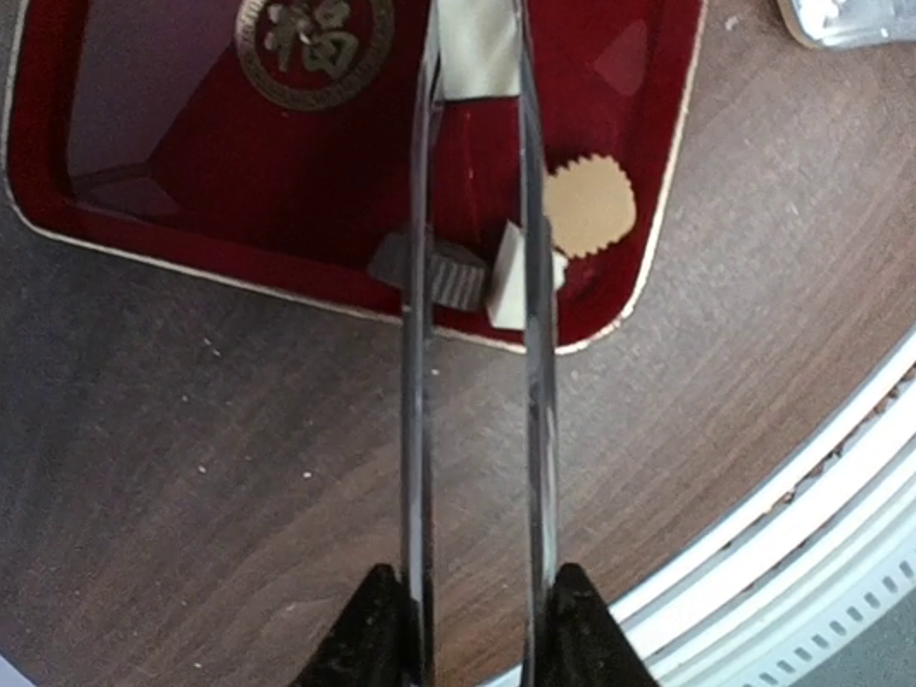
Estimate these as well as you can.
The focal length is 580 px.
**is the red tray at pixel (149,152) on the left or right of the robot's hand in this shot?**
Left

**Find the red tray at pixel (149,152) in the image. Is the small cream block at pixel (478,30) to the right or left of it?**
Right

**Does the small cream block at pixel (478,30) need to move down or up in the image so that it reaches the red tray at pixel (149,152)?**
Down

